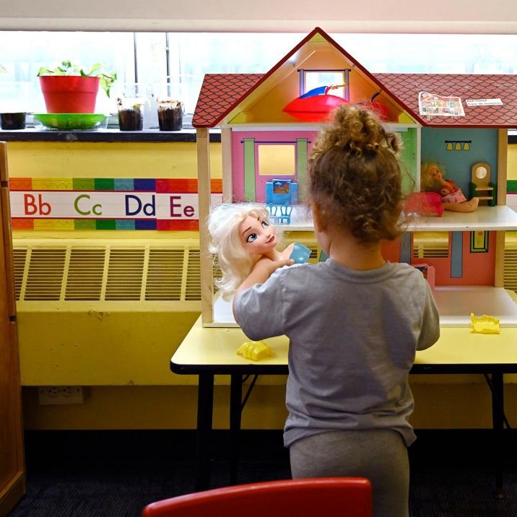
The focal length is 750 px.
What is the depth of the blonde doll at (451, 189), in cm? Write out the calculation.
Endpoints: (422, 164), (476, 209)
Actual span ≈ 21.9 cm
Span in pixels = √((476 - 422)² + (209 - 164)²) = 70 px
Depth = focal length × actual span / span in pixels = 750 × 21.9 / 70 = 234.6 cm
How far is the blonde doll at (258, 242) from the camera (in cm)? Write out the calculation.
Endpoints: (219, 294), (311, 250)
Actual span ≈ 27.4 cm
Span in pixels = √((311 - 219)² + (294 - 250)²) = 102 px
Depth = focal length × actual span / span in pixels = 750 × 27.4 / 102 = 201.5 cm
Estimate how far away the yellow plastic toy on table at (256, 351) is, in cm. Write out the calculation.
Endpoints: (236, 352), (273, 352)
Actual span ≈ 9.2 cm
Span in pixels = 273 - 236 = 37 px
Depth = focal length × actual span / span in pixels = 750 × 9.2 / 37 = 186.5 cm
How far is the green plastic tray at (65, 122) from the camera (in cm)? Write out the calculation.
Endpoints: (34, 119), (106, 119)
Actual span ≈ 26.0 cm
Span in pixels = 106 - 34 = 72 px
Depth = focal length × actual span / span in pixels = 750 × 26.0 / 72 = 270.8 cm
